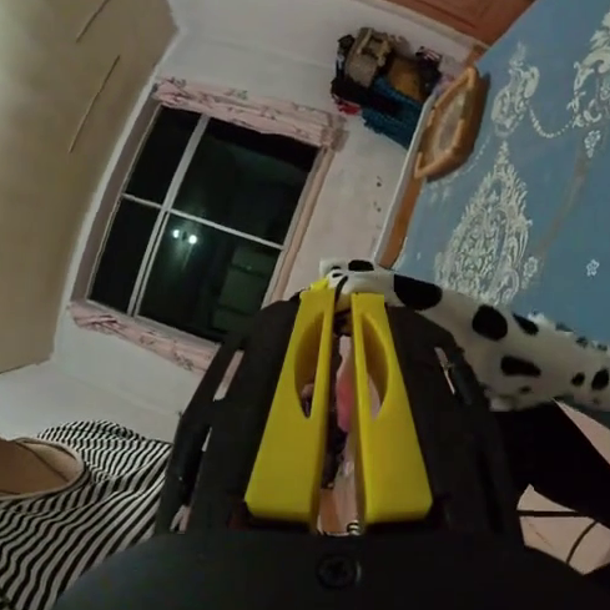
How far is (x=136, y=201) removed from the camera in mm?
3865

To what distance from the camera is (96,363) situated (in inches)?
143.26

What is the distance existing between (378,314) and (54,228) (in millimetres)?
4046

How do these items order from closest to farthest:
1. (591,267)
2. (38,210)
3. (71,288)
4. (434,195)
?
(591,267) → (434,195) → (38,210) → (71,288)

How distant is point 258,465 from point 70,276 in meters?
4.49

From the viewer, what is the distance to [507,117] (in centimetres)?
76.0

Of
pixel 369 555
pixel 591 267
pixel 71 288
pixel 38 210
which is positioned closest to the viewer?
pixel 369 555

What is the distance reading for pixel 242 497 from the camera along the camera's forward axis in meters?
0.06

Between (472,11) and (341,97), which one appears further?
(341,97)

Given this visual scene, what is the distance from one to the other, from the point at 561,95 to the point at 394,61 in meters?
2.94

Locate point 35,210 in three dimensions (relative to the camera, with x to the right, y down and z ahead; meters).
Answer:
(-2.559, -0.876, 2.701)

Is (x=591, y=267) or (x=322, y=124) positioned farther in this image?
(x=322, y=124)

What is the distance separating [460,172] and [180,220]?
353.0cm

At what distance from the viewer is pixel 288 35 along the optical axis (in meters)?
3.14

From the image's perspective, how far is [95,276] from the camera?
12.809 ft

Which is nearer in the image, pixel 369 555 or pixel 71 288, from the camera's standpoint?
pixel 369 555

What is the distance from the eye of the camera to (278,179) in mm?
3835

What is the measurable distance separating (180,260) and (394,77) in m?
2.98

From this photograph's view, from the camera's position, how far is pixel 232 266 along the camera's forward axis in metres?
3.92

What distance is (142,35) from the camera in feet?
9.72

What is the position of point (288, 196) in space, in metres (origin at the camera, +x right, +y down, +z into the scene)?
(-0.195, -1.227, 3.852)

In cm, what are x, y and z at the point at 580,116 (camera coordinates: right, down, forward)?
(50.1, -35.3, 46.2)

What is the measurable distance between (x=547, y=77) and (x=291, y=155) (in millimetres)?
3505
